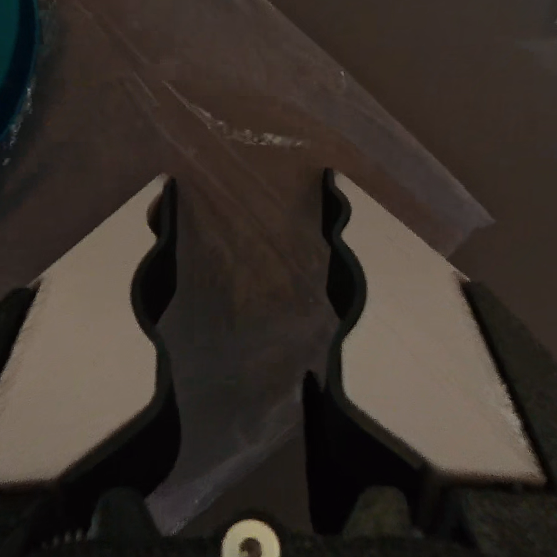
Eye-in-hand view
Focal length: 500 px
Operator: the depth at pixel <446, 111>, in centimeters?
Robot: 15.5
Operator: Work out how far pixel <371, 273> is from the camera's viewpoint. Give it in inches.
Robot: 3.8
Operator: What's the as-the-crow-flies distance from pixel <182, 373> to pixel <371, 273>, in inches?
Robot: 2.9
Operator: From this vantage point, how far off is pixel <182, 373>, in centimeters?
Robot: 14.8
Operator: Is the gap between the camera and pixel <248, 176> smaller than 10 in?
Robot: Yes
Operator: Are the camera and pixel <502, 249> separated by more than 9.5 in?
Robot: No
